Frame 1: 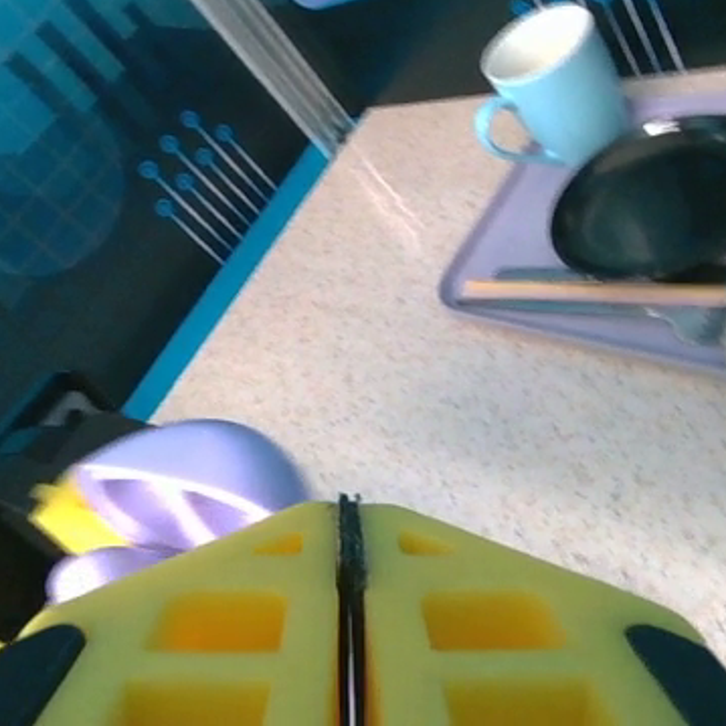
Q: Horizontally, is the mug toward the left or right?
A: right
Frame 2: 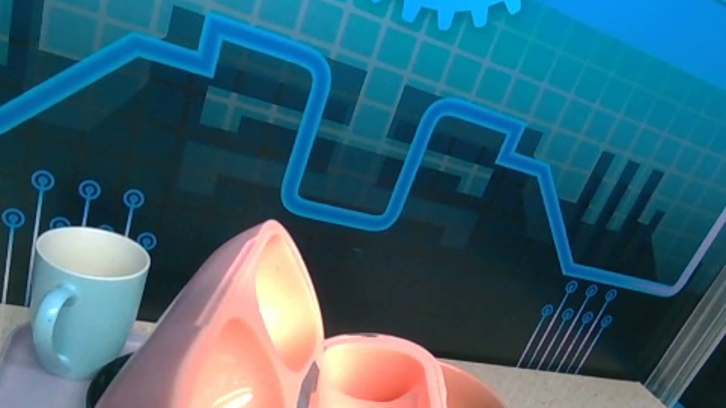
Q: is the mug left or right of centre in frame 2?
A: left
